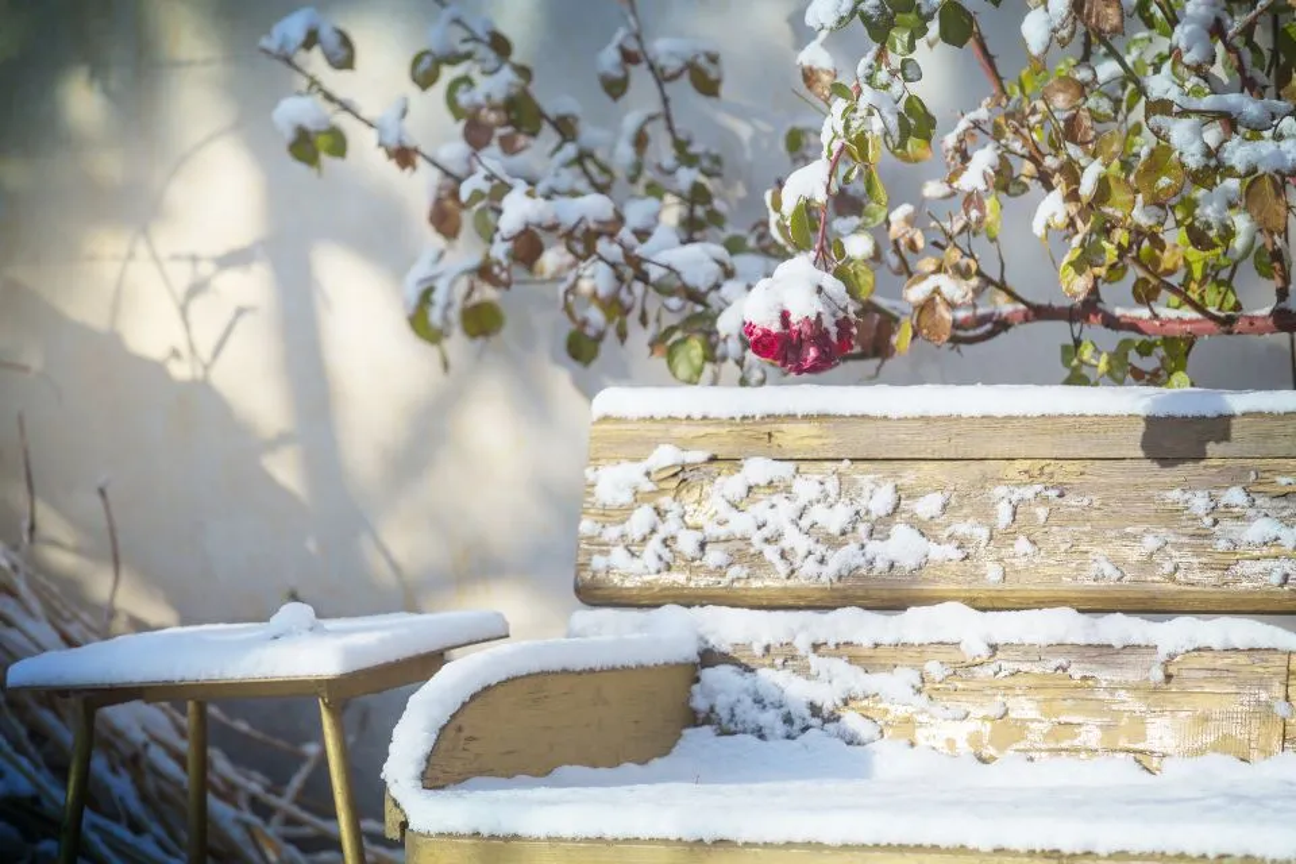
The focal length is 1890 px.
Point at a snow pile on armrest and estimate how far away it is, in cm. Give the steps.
Pixel: (504, 670)
Edge pixels: (393, 737), (685, 632)
Size in pixels = √((685 - 393)² + (737 - 632)²) = 310 px
Actual size ≈ 33.4 cm
Distance from the camera = focal length × actual size / size in pixels = 1890 × 33.4 / 310 = 203.6 cm
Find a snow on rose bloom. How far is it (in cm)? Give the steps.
Pixel: (799, 319)
Edge pixels: (763, 280), (840, 361)
Size in pixels = √((840 - 763)² + (361 - 280)²) = 112 px
Actual size ≈ 12.7 cm
Distance from the camera = focal length × actual size / size in pixels = 1890 × 12.7 / 112 = 214.3 cm
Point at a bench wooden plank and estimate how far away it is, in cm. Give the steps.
Pixel: (564, 724)
Edge pixels: (432, 751), (686, 697)
Size in pixels = √((686 - 432)² + (751 - 697)²) = 260 px
Actual size ≈ 29.6 cm
Distance from the camera = focal length × actual size / size in pixels = 1890 × 29.6 / 260 = 215.2 cm
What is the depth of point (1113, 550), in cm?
229.6
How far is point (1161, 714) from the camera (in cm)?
224.0
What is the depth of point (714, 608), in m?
2.384
